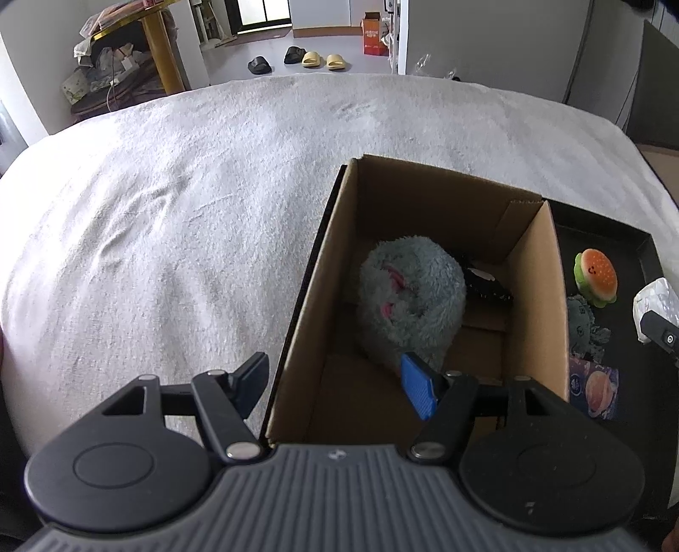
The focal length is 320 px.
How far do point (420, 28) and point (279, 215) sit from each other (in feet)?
4.212

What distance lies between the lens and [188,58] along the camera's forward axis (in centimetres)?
115.9

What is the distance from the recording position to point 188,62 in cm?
116.7

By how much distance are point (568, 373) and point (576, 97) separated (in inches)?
66.40

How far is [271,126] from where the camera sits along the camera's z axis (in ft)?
1.379

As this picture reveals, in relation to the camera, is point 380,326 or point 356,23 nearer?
point 380,326

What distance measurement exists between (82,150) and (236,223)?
0.538 metres

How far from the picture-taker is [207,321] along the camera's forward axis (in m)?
0.253

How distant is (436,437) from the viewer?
0.063 meters

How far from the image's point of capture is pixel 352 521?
0.041m

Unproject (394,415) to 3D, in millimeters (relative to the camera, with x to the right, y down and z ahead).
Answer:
(40, 90, 197)

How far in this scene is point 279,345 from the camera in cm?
23.8

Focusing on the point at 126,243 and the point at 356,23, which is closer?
the point at 126,243

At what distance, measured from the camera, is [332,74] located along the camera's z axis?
1.672ft

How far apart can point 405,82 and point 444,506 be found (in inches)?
23.71

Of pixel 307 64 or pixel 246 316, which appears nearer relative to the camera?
pixel 246 316

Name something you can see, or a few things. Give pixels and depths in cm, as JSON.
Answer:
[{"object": "burger plush", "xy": [594, 276], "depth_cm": 21.6}, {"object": "brown cardboard box", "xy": [539, 297], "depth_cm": 17.2}, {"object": "white bed cover", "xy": [170, 221], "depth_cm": 33.2}, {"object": "printed packet", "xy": [594, 387], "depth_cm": 17.7}, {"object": "fluffy grey plush", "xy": [408, 297], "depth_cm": 18.6}]

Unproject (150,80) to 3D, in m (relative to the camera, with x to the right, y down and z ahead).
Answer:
(-0.759, -0.827, 0.926)
